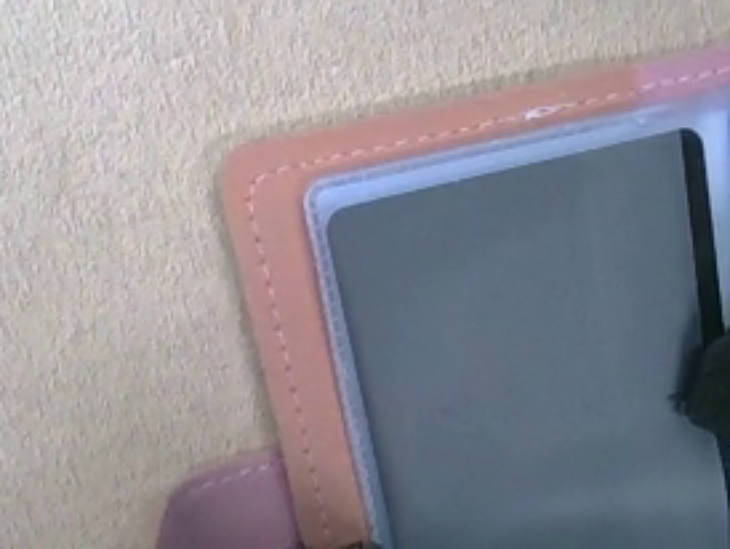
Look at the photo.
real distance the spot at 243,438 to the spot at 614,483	5.6 cm
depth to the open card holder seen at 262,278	14.1 cm
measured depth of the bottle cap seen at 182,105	Not in view
